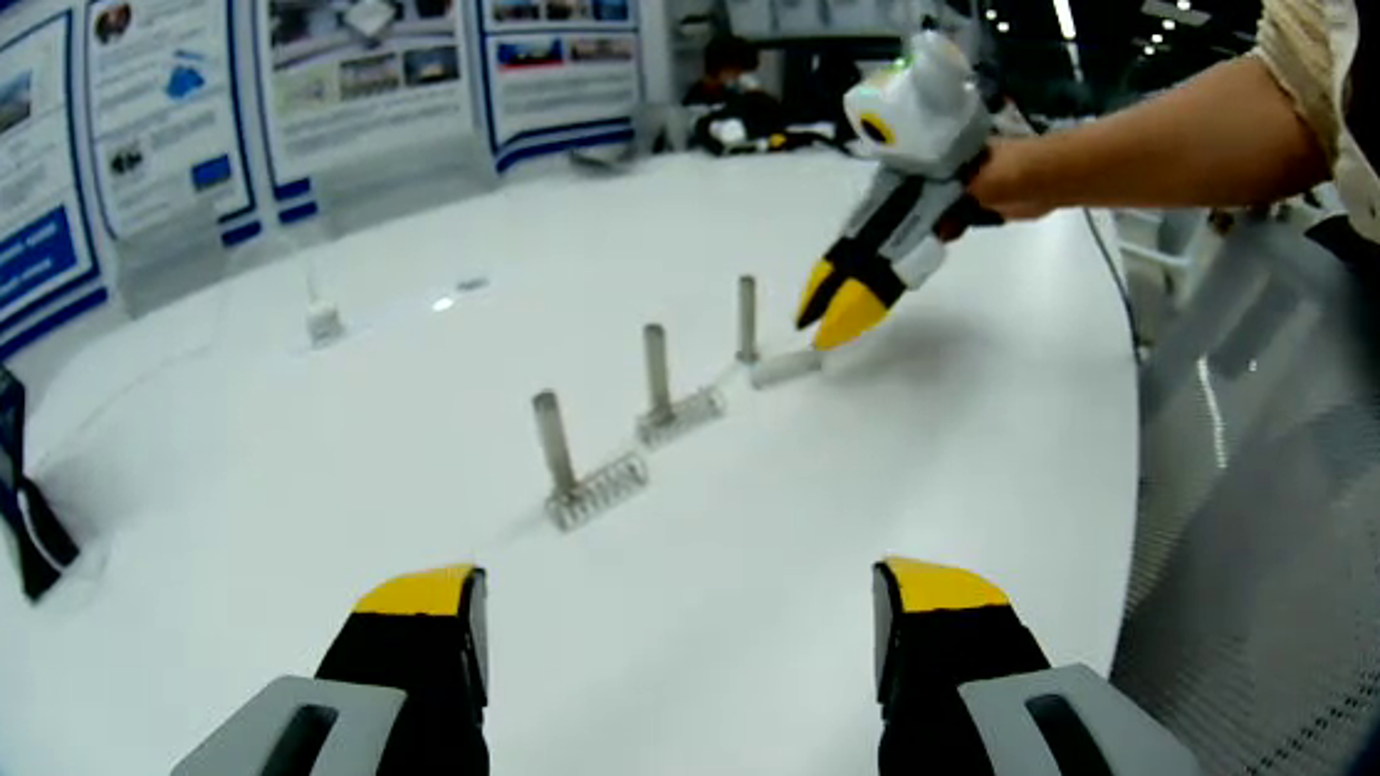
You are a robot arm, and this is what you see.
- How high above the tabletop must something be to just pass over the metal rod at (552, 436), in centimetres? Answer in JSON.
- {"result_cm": 5.7}
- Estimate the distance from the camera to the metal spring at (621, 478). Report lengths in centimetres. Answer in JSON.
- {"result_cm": 25.3}
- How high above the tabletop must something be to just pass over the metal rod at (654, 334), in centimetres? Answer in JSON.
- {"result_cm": 5.7}
